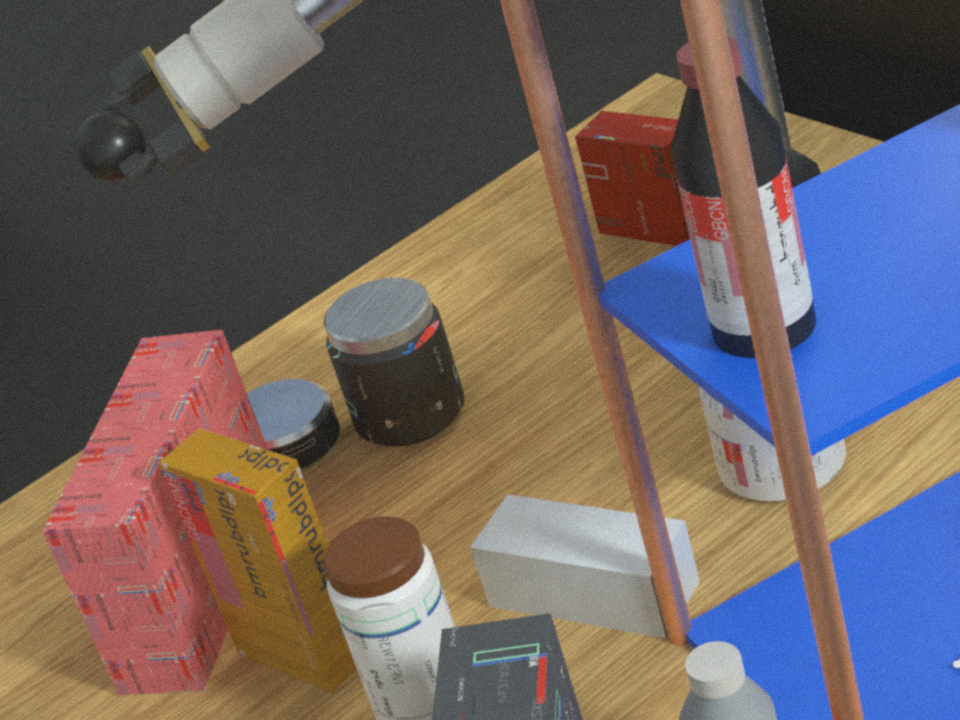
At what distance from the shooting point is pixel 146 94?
1.317 metres

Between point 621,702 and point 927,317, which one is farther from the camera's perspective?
point 621,702

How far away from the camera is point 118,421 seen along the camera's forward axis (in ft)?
4.725

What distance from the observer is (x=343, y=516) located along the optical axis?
1541 millimetres

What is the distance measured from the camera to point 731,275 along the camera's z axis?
3.559 feet

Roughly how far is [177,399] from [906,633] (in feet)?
1.657

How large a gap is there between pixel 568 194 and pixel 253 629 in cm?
41.3

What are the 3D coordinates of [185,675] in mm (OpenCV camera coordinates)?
(-195, 209, 1416)

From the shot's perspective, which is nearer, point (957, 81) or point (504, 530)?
point (504, 530)

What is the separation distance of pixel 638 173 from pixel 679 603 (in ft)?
1.565

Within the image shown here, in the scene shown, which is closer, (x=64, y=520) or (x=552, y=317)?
(x=64, y=520)

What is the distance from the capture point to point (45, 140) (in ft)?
11.983

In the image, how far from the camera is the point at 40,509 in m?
1.642

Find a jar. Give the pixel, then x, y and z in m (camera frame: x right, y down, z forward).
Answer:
[389,613], at (-0.053, 0.148, 1.248)

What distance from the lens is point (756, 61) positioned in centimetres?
149.2

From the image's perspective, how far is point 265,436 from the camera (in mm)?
1585

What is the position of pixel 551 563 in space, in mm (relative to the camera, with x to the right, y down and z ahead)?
(46, 130, 1363)

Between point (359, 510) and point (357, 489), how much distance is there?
0.025 m
